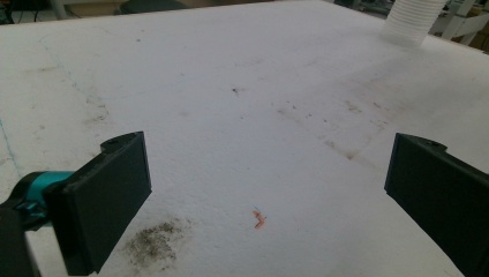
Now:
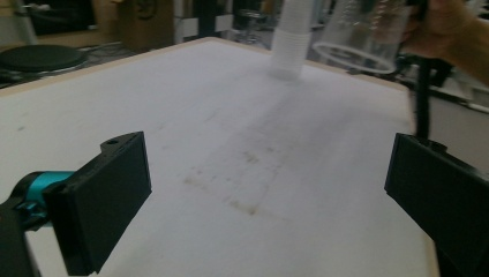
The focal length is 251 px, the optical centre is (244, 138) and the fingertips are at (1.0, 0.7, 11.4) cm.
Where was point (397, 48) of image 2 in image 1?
out of view
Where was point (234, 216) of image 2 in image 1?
[329, 154]
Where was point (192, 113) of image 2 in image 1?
[291, 56]
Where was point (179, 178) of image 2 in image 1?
[272, 107]
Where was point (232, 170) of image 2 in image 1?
[330, 113]
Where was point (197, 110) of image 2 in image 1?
[297, 55]
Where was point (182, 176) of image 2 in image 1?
[276, 106]
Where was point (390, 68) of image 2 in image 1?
out of view
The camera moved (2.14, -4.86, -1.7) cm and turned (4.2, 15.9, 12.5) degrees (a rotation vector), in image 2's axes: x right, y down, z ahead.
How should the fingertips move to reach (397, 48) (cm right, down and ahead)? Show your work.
Match in image 1: out of view, so can't triangulate
Estimated depth ≈ 19.8 cm
Right of the camera ≈ 12.2 cm
Down from the camera ≈ -7.2 cm
Offset = (right, down, depth) − fingertips = (12.2, -7.2, 19.8) − (1.0, 0.7, 11.4) = (11.2, -7.9, 8.4) cm
If I closed now, would that point be between the fingertips? no
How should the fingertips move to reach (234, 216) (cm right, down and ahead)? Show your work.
Match in image 1: (329, 154)
Lens distortion: small
With the camera's turn undone = (329, 154) rotated by (-4.2, -15.9, -12.5) degrees = (260, 161)
Parallax in y = 161 − 216 = -55 px
Pixels from centre = 161 − 138 = 23 px
Depth = (focal length × move down − pixels from centre × move ahead) ÷ parallax = (251 × (-4.86) − 23 × (-1.7)) ÷ (-55) = (-1219.86 − (-39.1)) ÷ (-55) = -1180.76 ÷ (-55) = 21.5 cm
Right of the camera = (x − centre x) × depth ÷ focal length = (234 − 244) × 21.5 ÷ 251 = -0.9 cm
Down from the camera = (y − centre y) × depth ÷ focal length = (216 − 138) × 21.5 ÷ 251 = 6.7 cm
Offset = (right, down, depth) − fingertips = (-0.9, 6.7, 21.5) − (1.0, 0.7, 11.4) = (-1.9, 6.0, 10.1) cm
If I closed now, would that point be between the fingertips? no
